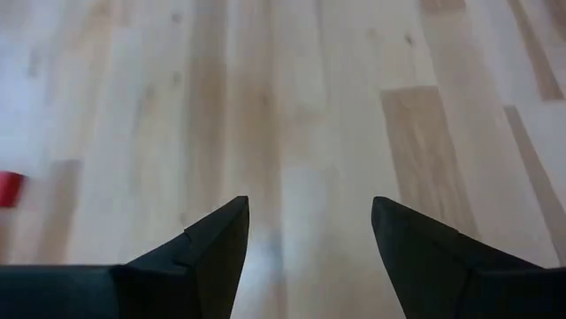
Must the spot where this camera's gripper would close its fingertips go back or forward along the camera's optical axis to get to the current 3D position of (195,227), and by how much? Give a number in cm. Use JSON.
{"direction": "back", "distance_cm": 3.1}

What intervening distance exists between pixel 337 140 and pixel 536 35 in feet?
0.618

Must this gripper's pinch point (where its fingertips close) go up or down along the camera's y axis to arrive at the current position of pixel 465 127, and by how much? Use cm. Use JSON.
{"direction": "up", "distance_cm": 4.6}

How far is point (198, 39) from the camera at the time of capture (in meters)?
0.281

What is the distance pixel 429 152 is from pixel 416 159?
12mm

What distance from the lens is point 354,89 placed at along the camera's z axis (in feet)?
0.789

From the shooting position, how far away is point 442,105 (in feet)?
0.739

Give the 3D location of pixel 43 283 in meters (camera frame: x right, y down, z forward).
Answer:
(-0.031, 0.015, 0.036)

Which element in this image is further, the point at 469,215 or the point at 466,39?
the point at 466,39

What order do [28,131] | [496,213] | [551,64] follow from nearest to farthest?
[496,213], [551,64], [28,131]

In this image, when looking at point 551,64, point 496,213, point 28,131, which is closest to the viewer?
point 496,213

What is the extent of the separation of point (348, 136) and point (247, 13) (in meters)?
0.164

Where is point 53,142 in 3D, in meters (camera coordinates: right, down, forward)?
(-0.216, -0.018, 0.263)

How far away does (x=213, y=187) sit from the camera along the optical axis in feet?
0.749

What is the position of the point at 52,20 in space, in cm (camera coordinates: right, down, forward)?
(-26.0, -15.8, 31.7)

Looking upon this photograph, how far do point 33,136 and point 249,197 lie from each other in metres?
0.223

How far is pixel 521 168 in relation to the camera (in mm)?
202

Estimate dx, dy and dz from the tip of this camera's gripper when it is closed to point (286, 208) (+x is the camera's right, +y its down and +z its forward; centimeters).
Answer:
(-0.9, 1.6, 10.6)

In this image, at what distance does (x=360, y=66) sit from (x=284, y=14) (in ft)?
0.310

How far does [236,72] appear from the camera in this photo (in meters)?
0.262

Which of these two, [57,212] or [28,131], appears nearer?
[57,212]

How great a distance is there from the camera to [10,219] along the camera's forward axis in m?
0.242

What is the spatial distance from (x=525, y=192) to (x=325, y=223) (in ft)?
0.459

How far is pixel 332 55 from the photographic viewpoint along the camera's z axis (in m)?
0.254

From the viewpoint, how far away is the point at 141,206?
0.231m

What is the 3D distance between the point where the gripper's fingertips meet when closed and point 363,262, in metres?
0.109

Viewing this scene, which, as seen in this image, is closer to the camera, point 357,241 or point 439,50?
point 357,241
